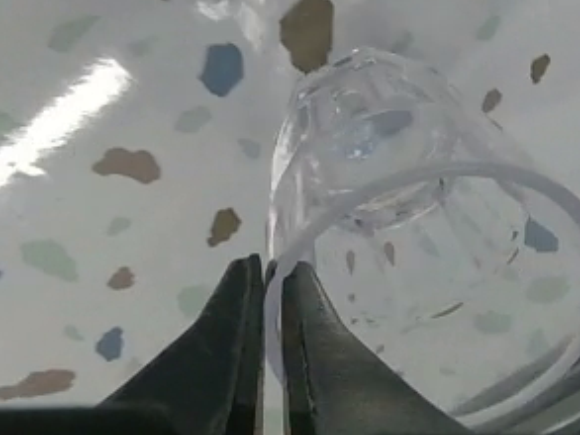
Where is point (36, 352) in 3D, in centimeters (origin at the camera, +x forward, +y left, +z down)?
(26.7, 8.7, 4.6)

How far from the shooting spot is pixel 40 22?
0.656 feet

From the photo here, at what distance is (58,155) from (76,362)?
0.084m

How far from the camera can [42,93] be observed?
211mm

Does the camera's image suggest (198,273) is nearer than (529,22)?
No

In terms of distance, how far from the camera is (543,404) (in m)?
0.310

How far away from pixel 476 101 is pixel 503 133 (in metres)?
0.012

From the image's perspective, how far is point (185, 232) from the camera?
244 mm

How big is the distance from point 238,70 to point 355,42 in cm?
3.3

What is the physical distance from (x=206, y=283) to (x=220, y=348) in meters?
0.160

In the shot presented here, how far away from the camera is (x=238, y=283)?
0.128 m

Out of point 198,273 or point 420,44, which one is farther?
point 198,273

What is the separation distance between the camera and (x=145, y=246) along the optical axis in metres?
0.245

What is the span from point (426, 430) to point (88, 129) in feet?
0.651

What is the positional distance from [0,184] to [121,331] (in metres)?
0.067

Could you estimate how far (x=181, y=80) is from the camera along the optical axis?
214 mm

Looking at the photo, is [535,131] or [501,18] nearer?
[501,18]

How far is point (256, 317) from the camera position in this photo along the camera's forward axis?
11.4 cm

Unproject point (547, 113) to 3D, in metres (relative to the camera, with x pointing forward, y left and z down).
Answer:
(0.233, -0.077, -0.031)

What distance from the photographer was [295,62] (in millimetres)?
214

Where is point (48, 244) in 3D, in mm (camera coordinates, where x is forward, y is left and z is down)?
(241, 75, 8)
